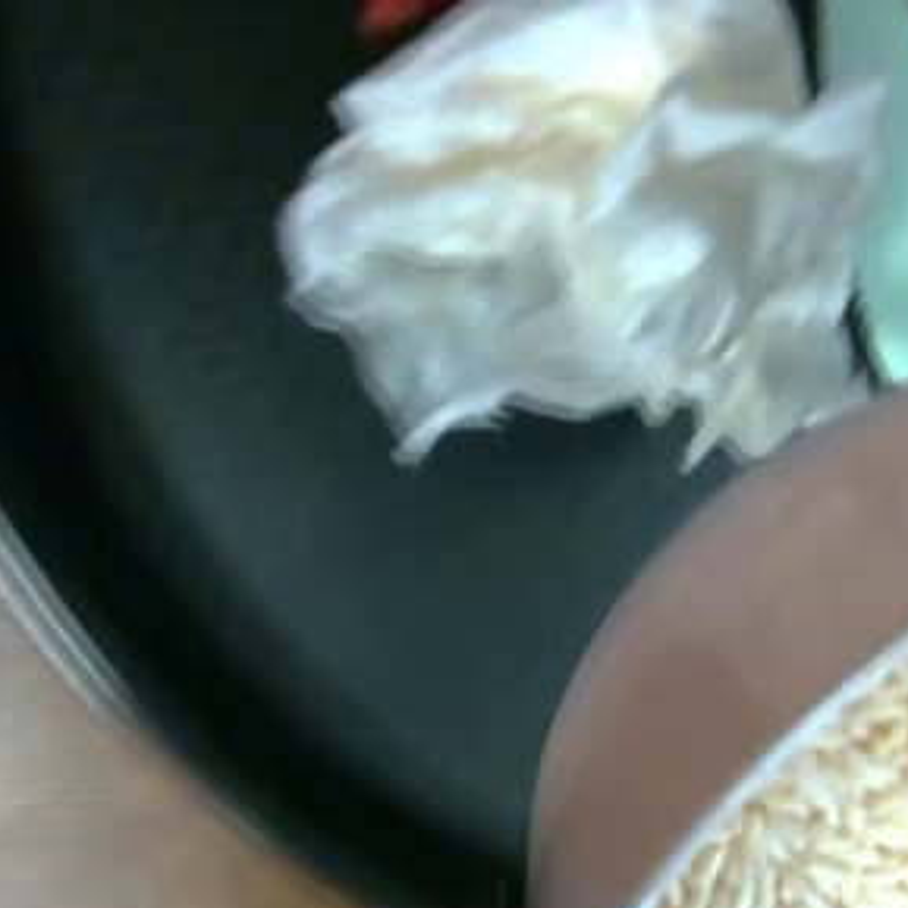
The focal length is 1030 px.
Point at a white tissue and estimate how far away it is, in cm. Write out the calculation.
Position in the image: (573, 218)
Edge pixels: (284, 222), (849, 234)
Size in pixels = sqrt((849 - 284)^2 + (234 - 222)^2) = 565 px
Actual size: about 7.6 cm
Distance from the camera = focal length * actual size / size in pixels = 1030 * 7.6 / 565 = 13.9 cm
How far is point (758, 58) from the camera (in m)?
0.127
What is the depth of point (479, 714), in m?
0.203
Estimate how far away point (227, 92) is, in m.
0.150
